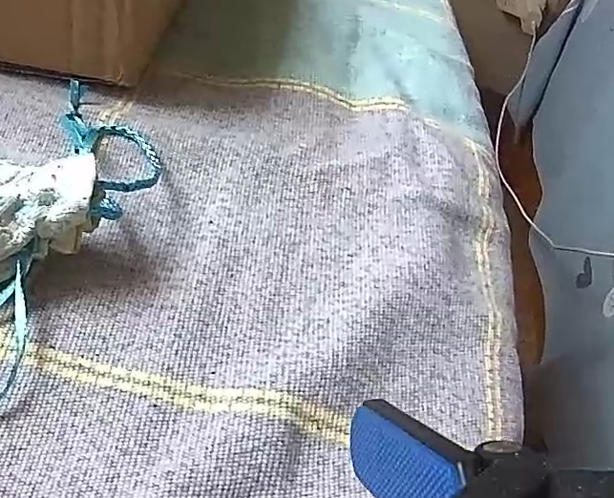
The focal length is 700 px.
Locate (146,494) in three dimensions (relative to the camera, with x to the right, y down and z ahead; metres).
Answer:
(-0.036, 0.059, 0.159)

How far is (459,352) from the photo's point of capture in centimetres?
22.0

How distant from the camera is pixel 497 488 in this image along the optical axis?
3.39 inches

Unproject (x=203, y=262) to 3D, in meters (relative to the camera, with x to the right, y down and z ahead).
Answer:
(-0.032, 0.004, 0.219)

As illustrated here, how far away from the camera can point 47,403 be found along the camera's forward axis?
0.172 metres

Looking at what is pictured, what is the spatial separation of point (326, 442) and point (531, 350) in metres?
0.756

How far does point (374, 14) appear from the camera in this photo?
371mm

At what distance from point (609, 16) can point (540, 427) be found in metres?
0.568

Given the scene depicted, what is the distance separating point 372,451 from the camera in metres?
0.129

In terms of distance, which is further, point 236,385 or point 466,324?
point 466,324

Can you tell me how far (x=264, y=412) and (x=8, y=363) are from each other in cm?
7.0

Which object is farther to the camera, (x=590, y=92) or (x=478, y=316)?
(x=590, y=92)

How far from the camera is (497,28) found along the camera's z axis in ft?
4.321

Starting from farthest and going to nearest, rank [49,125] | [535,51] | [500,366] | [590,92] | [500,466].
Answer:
[535,51] > [590,92] > [49,125] > [500,366] > [500,466]

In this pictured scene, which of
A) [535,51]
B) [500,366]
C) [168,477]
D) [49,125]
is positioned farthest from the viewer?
[535,51]

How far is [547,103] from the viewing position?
3.543ft

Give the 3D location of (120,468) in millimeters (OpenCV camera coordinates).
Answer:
(-44, 54, 163)

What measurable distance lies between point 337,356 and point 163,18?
169 millimetres

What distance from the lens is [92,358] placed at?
0.186 m

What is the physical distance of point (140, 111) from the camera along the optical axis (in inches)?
10.31

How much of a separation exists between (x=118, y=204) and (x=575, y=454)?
621 millimetres

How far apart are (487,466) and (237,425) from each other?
0.093 metres
